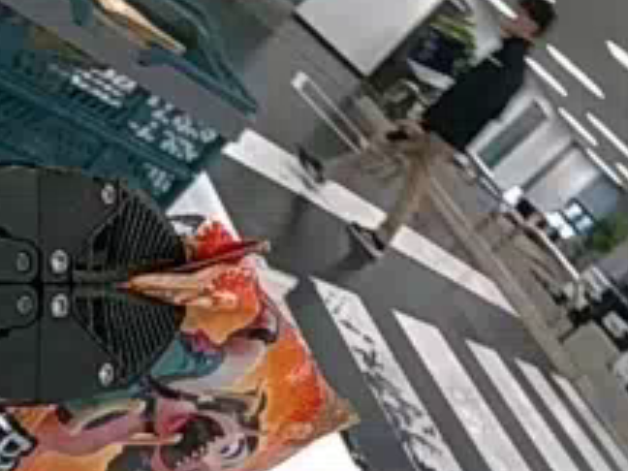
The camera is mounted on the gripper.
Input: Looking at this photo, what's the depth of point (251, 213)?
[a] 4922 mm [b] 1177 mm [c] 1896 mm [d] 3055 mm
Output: [d] 3055 mm
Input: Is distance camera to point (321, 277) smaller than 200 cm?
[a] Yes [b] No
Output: [b] No
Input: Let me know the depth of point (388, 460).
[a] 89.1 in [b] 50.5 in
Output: [a] 89.1 in
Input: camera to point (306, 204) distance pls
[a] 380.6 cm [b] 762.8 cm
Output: [a] 380.6 cm
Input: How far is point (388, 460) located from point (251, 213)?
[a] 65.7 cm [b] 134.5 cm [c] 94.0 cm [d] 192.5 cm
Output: [b] 134.5 cm
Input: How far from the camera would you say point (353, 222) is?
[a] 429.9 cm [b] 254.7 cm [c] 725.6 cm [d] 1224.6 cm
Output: [a] 429.9 cm
